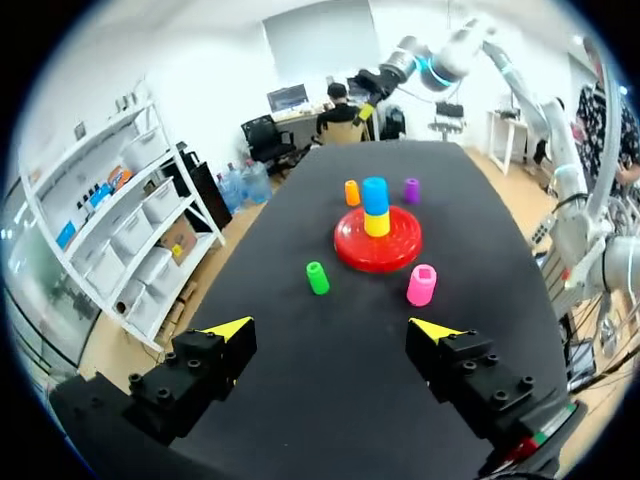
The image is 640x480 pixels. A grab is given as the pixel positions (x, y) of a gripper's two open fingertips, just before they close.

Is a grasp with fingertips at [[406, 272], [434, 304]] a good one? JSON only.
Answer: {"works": true}

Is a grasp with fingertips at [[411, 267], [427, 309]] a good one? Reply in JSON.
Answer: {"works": true}

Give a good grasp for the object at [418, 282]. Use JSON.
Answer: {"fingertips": [[402, 283], [439, 291]]}

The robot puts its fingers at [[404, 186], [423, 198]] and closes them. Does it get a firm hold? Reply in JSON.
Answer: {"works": true}

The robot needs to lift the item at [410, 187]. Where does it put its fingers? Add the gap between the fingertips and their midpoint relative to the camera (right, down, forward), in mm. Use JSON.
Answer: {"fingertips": [[401, 192], [422, 193]], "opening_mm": 52, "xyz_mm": [198, -125, 472]}

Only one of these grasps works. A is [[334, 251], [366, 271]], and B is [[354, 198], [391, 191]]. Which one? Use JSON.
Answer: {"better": "B", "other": "slips"}

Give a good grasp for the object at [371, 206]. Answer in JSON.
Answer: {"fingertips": [[356, 199], [393, 197]]}

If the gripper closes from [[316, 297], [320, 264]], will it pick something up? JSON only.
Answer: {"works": true}

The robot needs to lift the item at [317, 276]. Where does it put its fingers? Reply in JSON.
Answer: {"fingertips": [[304, 285], [332, 275]]}

